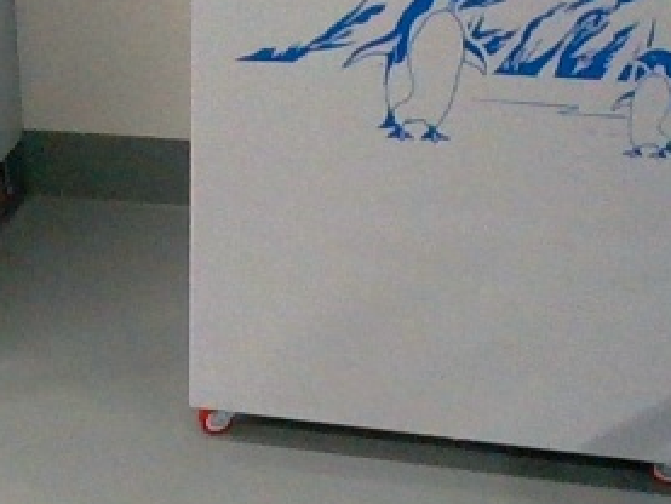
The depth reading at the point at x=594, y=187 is 76.9 cm.
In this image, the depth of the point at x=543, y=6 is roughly 70.9 cm.
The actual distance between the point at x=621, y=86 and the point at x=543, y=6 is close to 8.4 cm.
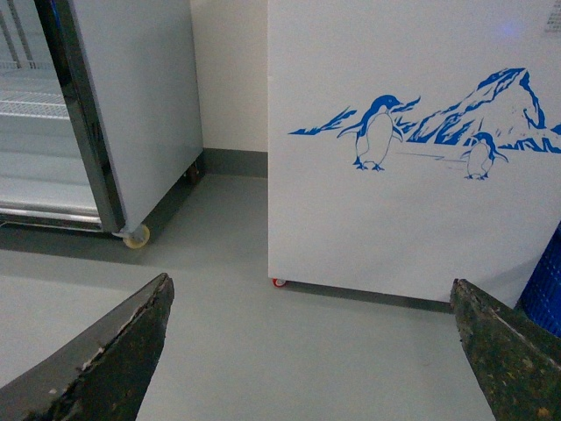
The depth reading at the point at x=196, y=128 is 121.6 cm.
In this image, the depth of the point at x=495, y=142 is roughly 52.2 cm.
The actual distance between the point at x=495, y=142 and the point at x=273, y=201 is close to 37.3 cm.
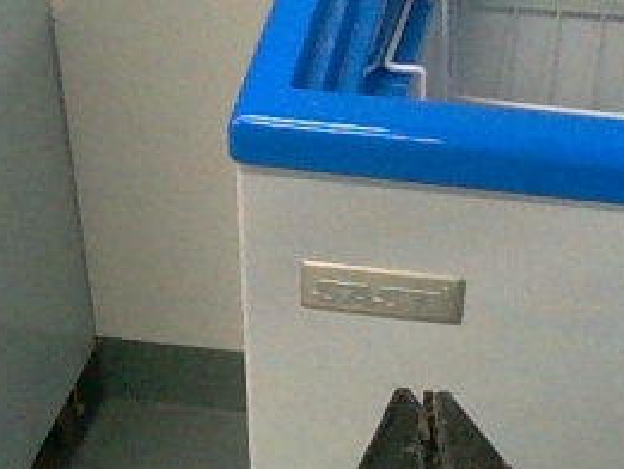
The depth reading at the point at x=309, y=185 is 39.8 cm.
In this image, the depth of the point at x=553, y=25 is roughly 87.0 cm.
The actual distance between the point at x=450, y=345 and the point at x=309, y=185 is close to 9.8 cm.
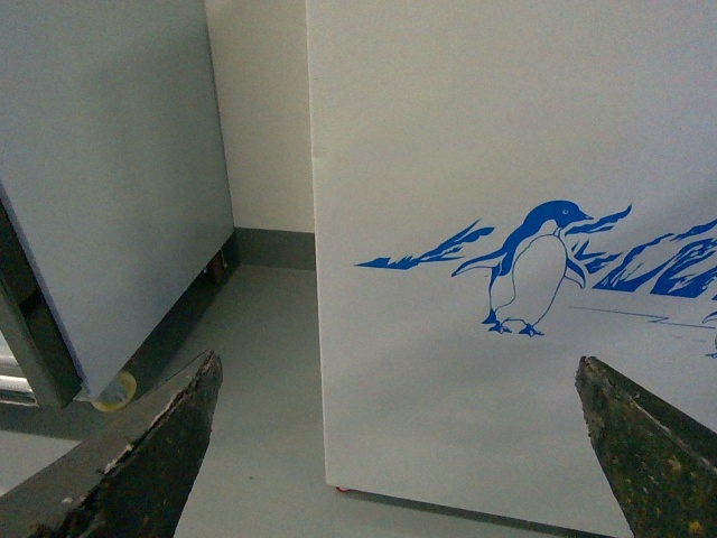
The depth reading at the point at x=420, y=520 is 57.3 cm.
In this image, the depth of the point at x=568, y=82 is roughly 29.0 cm.
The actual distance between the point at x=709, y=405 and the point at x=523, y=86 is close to 33.4 cm.
